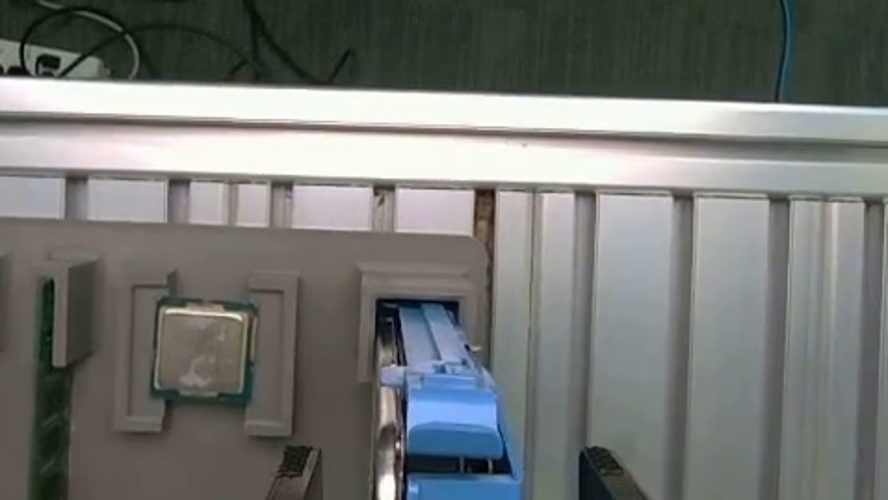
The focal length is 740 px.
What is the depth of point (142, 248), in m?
0.277
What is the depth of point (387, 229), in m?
0.290
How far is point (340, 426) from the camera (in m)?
0.280
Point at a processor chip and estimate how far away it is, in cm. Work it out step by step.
Location: (201, 337)
Edge pixels: (154, 347), (252, 354)
Size in pixels = √((252 − 154)² + (354 − 347)²) = 98 px
True size ≈ 3.6 cm
Depth = focal length × true size / size in pixels = 740 × 3.6 / 98 = 27.2 cm
